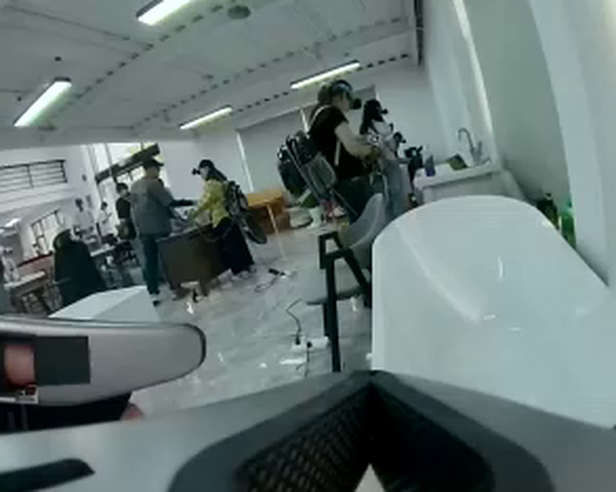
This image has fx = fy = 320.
farther target (the surface at (188, 270), the bathtub @ (503, 287))	the surface at (188, 270)
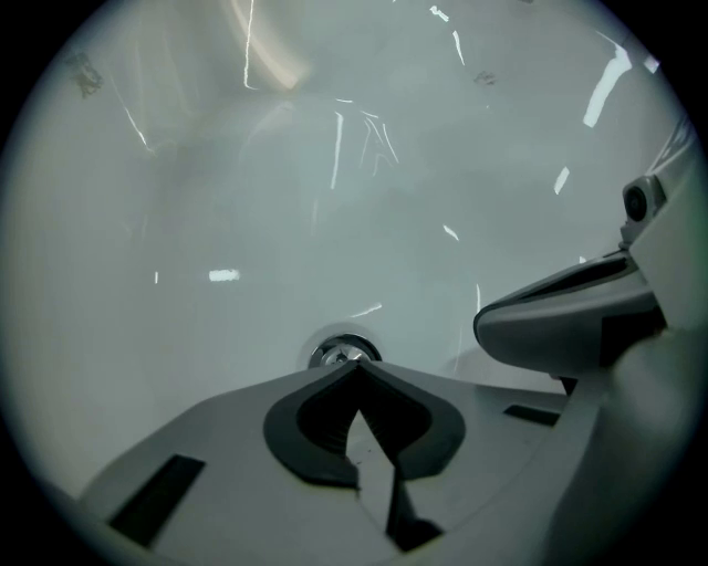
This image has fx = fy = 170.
farther target (the surface at (268, 194), the surface at (233, 223))	the surface at (268, 194)
